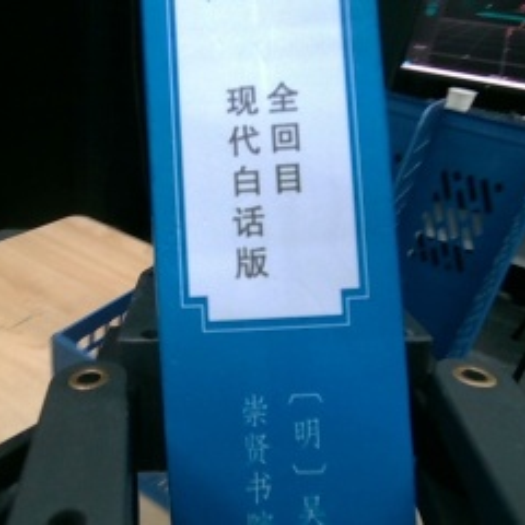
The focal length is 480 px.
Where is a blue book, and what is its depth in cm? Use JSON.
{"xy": [285, 381], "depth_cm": 6.7}
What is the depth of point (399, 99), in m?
0.398
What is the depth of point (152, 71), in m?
0.069
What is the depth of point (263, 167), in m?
0.068
